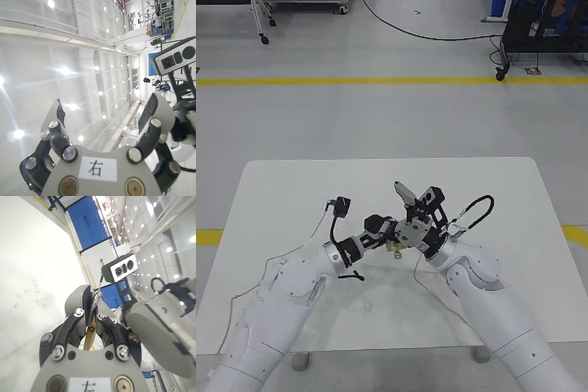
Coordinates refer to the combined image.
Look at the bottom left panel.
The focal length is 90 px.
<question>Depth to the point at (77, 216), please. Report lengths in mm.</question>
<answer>2771 mm</answer>
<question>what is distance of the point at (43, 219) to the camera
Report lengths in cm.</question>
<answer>31.7 cm</answer>
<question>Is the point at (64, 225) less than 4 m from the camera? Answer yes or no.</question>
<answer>yes</answer>
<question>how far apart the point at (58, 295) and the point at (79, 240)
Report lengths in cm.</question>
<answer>329.5 cm</answer>
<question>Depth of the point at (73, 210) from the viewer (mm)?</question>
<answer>2741 mm</answer>
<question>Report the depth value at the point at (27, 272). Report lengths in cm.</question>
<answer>20.5 cm</answer>
